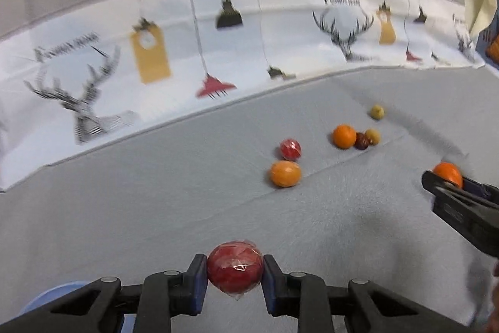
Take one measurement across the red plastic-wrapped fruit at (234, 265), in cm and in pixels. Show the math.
Physical size ≈ 2.6 cm
Opposite edges: (234, 241), (234, 295)
Size in pixels = 295 - 241 = 54 px
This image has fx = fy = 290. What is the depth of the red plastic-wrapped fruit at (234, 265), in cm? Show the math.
Depth = focal length * physical size / size in pixels = 290 * 2.6 / 54 = 14.0 cm
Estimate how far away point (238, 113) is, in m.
0.48
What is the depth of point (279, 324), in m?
0.26
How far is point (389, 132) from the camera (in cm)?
44.6
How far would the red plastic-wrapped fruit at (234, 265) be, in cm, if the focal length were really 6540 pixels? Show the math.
Depth = focal length * physical size / size in pixels = 6540 * 2.6 / 54 = 314.9 cm
